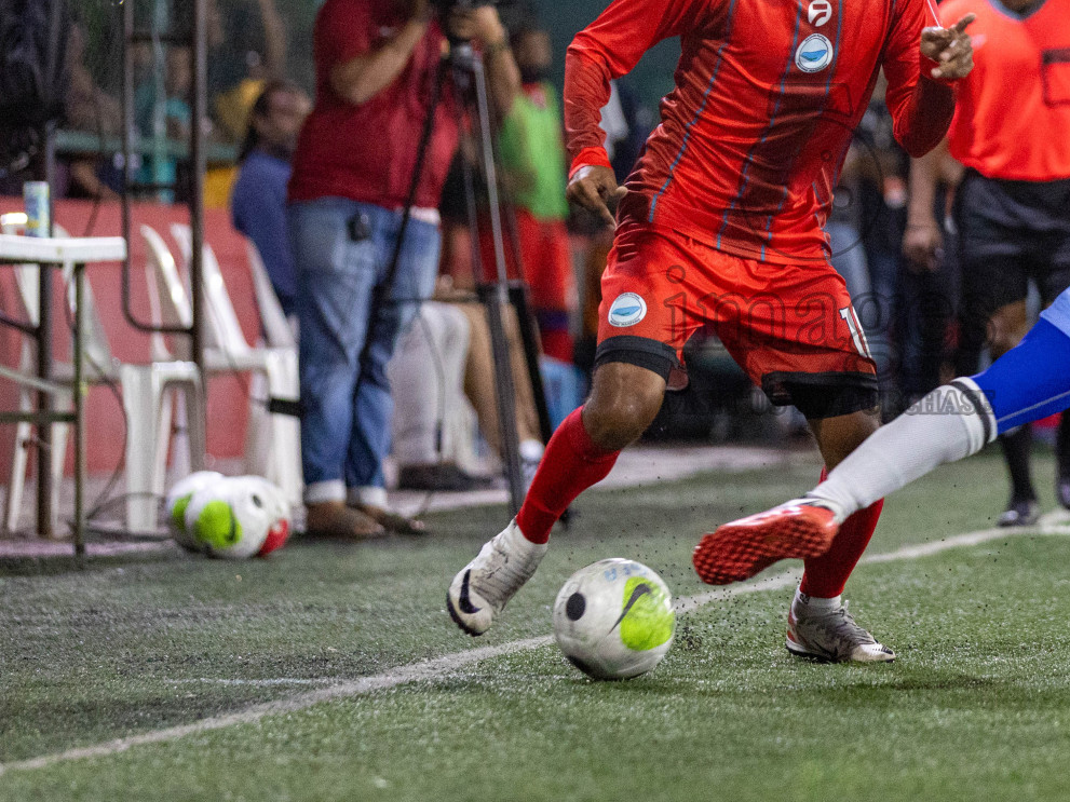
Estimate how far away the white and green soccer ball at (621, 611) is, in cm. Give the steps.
Opposite edges: (553, 618), (675, 618)
Real size ≈ 26.9 cm
Size in the image = 675 − 553 = 122 px
Focal length ≈ 4230 px
Distance = focal length × real size ÷ size in the image = 4230 × 26.9 ÷ 122 = 932.7 cm
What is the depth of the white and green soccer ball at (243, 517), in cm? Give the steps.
Opposite edges: (185, 517), (289, 517)
Real size ≈ 35.2 cm
Size in the image = 289 − 185 = 104 px
Distance = focal length × real size ÷ size in the image = 4230 × 35.2 ÷ 104 = 1431.7 cm
